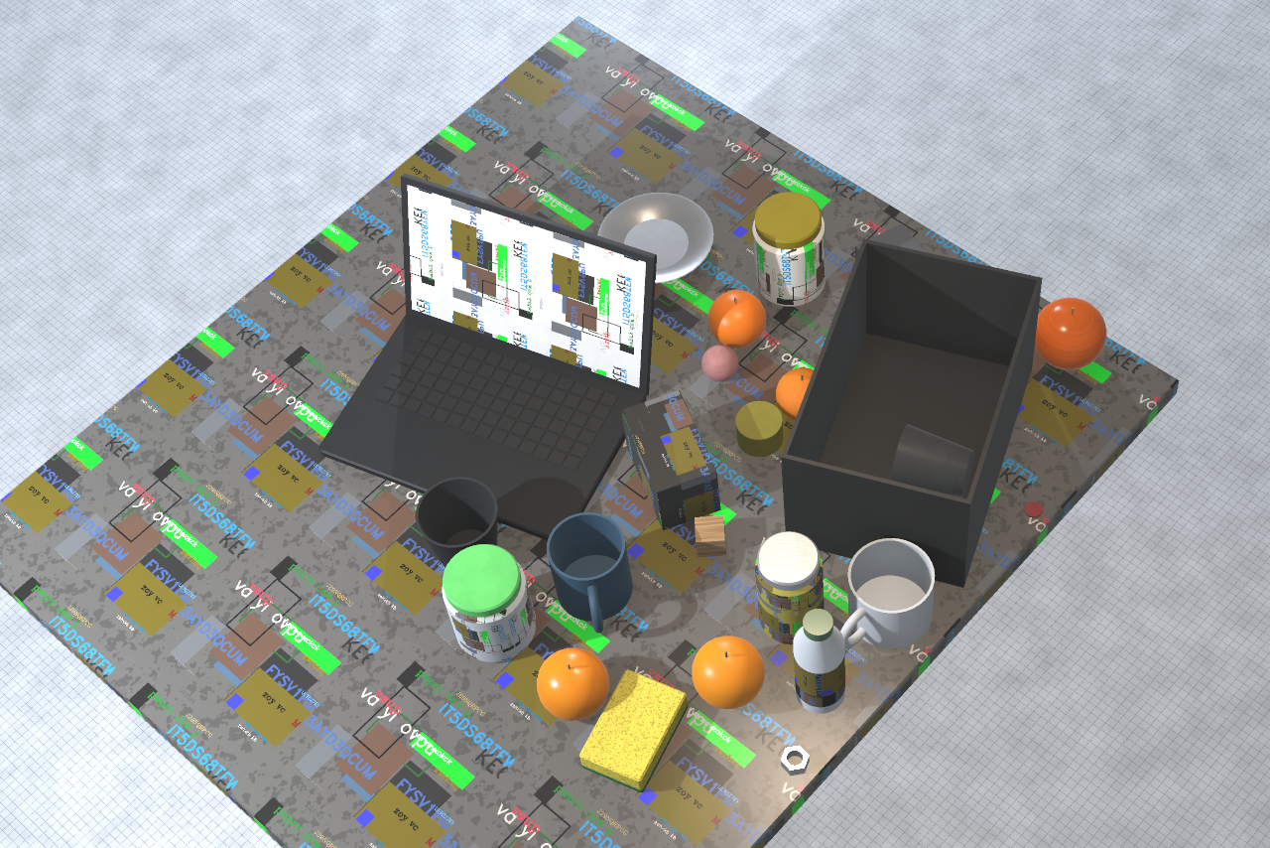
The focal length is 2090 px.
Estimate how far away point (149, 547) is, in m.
2.367
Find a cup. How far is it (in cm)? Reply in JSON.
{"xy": [456, 516], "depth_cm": 231.9}
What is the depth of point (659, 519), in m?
2.314
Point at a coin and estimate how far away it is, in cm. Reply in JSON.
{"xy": [1033, 509], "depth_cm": 228.8}
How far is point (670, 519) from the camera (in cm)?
230.4
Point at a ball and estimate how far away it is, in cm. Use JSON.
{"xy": [719, 362], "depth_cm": 239.1}
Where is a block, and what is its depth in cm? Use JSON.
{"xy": [710, 536], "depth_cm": 227.1}
